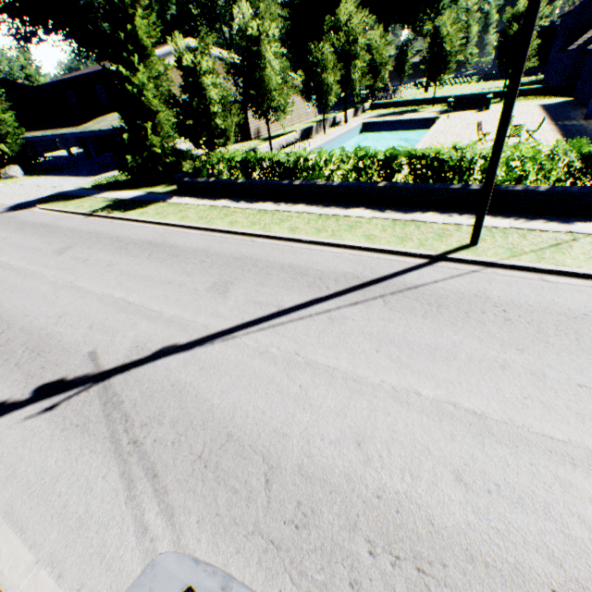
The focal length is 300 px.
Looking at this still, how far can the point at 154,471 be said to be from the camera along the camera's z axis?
166 inches

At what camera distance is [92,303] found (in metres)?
8.05

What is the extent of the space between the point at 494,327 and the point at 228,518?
17.8ft

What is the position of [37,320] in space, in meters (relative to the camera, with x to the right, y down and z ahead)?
(-6.74, 0.64, 7.71)

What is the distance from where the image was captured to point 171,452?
4395 millimetres

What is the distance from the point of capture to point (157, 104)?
17594 millimetres

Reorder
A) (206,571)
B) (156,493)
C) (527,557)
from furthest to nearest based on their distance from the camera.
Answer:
(156,493) > (527,557) > (206,571)

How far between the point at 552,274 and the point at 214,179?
1349 cm

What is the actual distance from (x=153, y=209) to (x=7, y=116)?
98.2 ft

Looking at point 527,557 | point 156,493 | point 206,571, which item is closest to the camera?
point 206,571

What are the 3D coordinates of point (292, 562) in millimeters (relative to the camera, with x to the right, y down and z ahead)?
(-35, 2911, 3229)

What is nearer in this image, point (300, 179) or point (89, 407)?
point (89, 407)

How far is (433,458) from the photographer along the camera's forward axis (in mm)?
3900

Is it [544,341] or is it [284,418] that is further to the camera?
[544,341]

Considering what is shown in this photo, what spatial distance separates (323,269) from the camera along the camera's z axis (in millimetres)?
8070

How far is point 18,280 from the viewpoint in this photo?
978 centimetres

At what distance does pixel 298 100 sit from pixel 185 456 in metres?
39.1

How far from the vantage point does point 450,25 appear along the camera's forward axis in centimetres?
2967

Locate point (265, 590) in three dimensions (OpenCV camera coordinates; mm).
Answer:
(-322, 3064, 3078)

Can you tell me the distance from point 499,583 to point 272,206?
11931mm

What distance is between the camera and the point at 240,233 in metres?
10.7

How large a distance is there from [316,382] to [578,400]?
3.83 meters
